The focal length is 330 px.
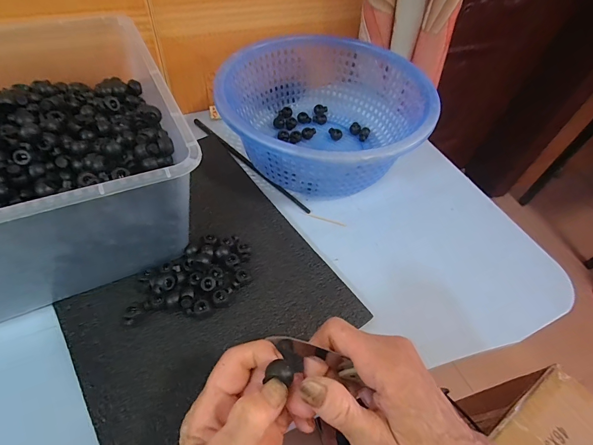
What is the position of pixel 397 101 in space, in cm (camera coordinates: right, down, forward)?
(15.1, -18.1, 49.3)

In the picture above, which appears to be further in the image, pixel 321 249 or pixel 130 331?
pixel 321 249

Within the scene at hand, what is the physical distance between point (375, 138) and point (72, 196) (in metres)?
0.434

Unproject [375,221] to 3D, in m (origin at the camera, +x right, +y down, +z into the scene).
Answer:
(0.102, -0.002, 0.426)

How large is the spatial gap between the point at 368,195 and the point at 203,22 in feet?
1.087

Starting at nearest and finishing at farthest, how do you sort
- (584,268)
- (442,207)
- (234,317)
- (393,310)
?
1. (234,317)
2. (393,310)
3. (442,207)
4. (584,268)

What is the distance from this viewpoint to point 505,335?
0.346 meters

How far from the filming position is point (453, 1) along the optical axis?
449 millimetres

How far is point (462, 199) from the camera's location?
0.454 m

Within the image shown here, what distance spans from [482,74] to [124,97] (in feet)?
4.535

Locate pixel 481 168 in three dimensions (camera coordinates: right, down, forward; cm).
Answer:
(87.2, -25.3, 155.8)

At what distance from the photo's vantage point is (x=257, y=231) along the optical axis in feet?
1.287

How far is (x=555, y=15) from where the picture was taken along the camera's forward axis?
1.055 metres

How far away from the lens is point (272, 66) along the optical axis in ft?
1.668

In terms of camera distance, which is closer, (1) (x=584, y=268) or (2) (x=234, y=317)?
(2) (x=234, y=317)

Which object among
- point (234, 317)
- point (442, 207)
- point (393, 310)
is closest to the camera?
point (234, 317)

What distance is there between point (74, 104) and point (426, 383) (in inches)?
17.20

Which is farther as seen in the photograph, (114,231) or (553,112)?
(553,112)

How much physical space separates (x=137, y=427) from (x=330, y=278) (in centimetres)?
21.5

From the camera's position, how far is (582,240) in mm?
1664

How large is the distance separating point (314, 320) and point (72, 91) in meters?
0.383

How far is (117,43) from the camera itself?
42.5 centimetres

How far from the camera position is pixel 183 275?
1.090 ft
